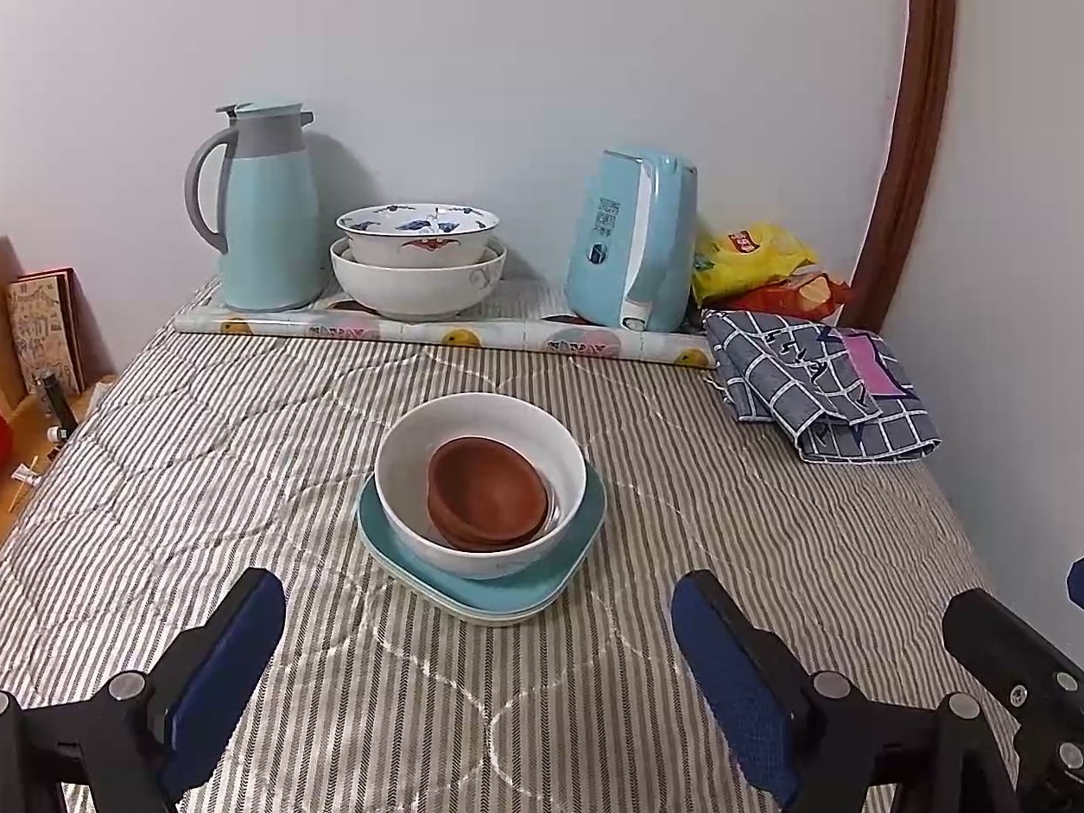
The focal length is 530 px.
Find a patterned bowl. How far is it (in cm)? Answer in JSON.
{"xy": [402, 241], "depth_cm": 49.4}
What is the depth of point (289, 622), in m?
0.30
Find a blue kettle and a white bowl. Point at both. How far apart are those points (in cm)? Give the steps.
Blue kettle: at (633, 244), depth ≈ 51.7 cm
White bowl: at (532, 432), depth ≈ 34.1 cm
Gap in the image plane ≈ 23.3 cm
Depth gap = 51.7 - 34.1 = 17.6 cm
Distance = √(gap in the image plane² + depth gap²) = √(23.3² + 17.6²) = 29.2 cm
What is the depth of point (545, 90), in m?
0.55
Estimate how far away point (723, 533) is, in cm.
37.4
